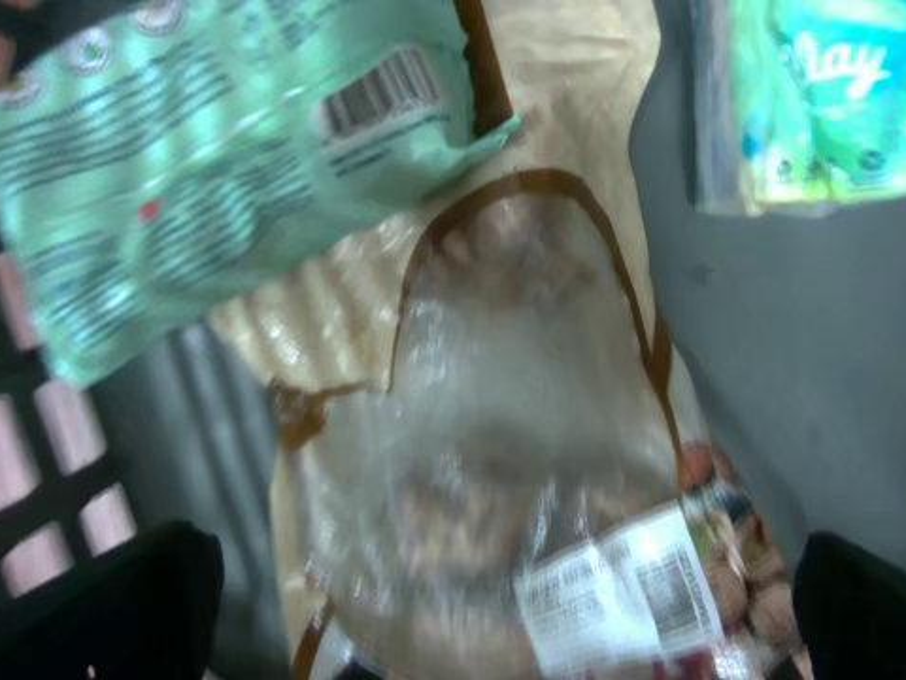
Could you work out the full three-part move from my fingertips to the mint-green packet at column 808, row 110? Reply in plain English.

Looks like 7.3 centimetres to the right, 5.8 centimetres up and 8.4 centimetres forward.

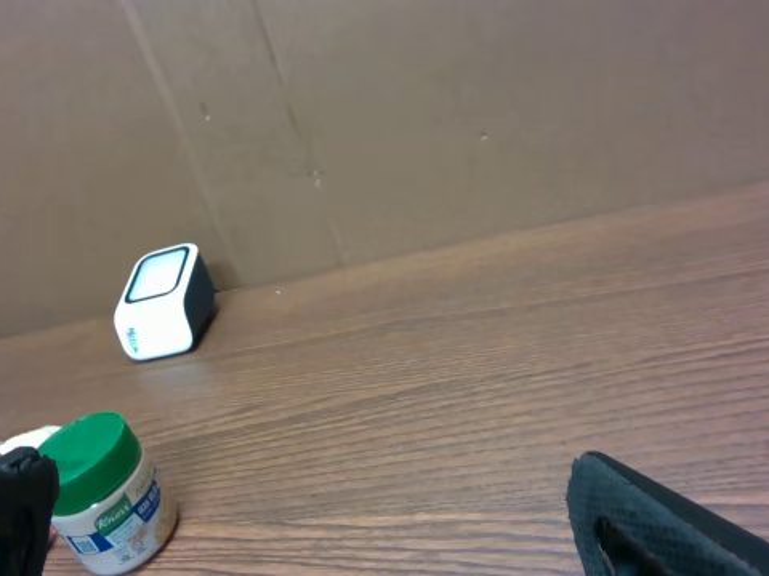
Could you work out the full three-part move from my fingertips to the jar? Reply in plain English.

Looks like 12.4 centimetres to the left, 17.9 centimetres down and 15.0 centimetres forward.

